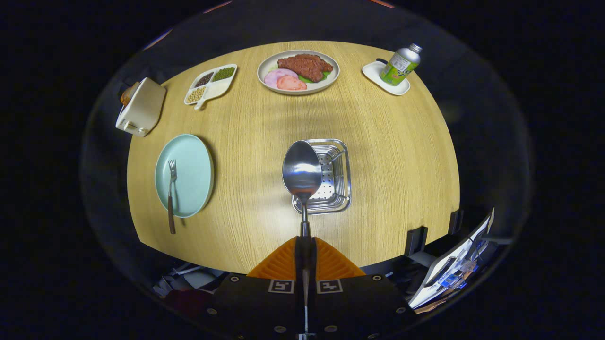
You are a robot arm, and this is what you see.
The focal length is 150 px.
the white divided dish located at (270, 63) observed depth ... 31 cm
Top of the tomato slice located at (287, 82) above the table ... 2 cm
